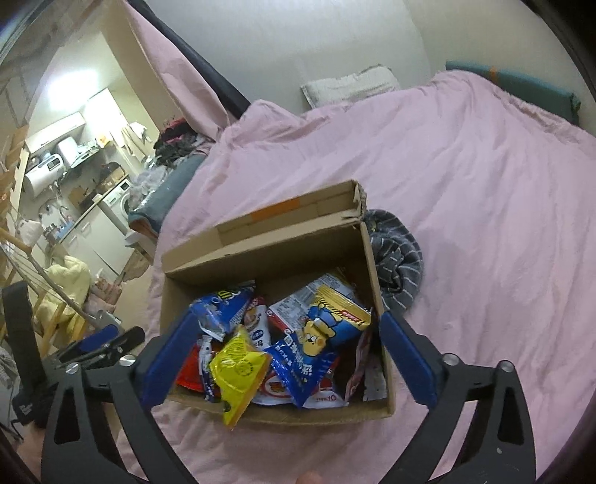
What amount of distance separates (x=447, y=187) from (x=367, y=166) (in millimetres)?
218

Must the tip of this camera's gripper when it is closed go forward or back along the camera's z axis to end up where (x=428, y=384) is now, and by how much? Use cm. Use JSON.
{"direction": "back", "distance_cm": 7.1}

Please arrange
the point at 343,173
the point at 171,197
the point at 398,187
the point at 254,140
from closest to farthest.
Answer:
the point at 398,187, the point at 343,173, the point at 171,197, the point at 254,140

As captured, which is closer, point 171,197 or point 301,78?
point 171,197

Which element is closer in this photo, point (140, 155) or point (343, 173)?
point (343, 173)

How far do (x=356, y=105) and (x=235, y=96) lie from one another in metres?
0.66

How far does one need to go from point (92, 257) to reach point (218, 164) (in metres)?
2.15

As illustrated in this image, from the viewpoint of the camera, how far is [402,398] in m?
0.19

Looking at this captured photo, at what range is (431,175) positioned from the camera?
0.40 metres

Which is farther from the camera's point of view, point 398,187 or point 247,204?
point 247,204

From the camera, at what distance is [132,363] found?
0.06 m

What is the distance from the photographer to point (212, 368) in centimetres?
20.2

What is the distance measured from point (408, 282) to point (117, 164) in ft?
10.85

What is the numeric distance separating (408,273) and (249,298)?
219mm

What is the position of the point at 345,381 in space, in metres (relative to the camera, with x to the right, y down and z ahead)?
(0.062, 0.145, 0.214)

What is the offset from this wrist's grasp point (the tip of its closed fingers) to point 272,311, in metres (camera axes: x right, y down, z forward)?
(-0.020, 0.037, 0.129)

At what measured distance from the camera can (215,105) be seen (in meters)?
0.93

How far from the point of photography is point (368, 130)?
685mm

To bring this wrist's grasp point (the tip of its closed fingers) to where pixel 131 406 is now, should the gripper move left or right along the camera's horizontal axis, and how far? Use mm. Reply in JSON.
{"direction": "left", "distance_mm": 48}

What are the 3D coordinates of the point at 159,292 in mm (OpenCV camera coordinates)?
(-300, 105, 465)

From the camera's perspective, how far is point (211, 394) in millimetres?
231

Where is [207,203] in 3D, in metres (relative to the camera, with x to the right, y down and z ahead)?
(-0.231, -0.126, 0.615)

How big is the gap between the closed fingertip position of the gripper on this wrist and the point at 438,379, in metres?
0.09

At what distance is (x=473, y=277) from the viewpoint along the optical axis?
0.23 meters

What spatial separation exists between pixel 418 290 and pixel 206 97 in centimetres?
116.7

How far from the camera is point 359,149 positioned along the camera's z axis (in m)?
0.59

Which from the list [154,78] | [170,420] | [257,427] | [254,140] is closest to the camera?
[257,427]
